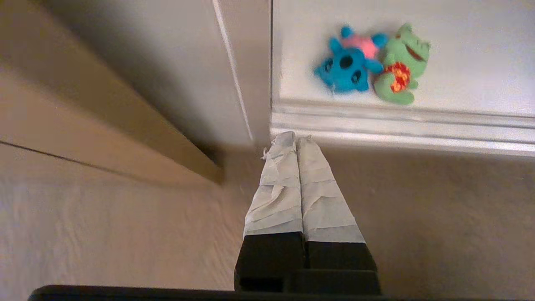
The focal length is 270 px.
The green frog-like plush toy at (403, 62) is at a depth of 68.6 cm.
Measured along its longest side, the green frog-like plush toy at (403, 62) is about 17.6 cm.
